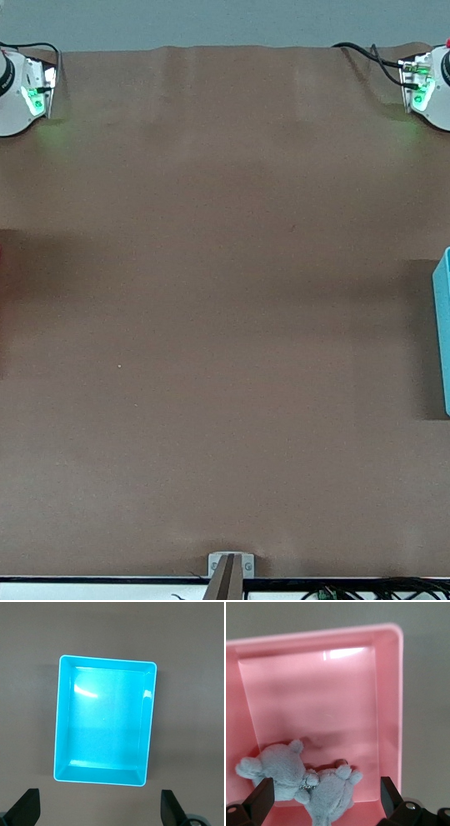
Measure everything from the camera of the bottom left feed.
Prompt: Figure out whether the blue container @ (62, 716) lies left or right of the hand.
Response: Left

Prompt: How far must you still advance to be level with the blue container @ (62, 716)? Roughly is fine.
Response: 404 millimeters

Prompt: For alignment with the blue container @ (62, 716), how much vertical motion in the tool frame does the gripper need? Roughly is fine.
Response: 47 millimeters up

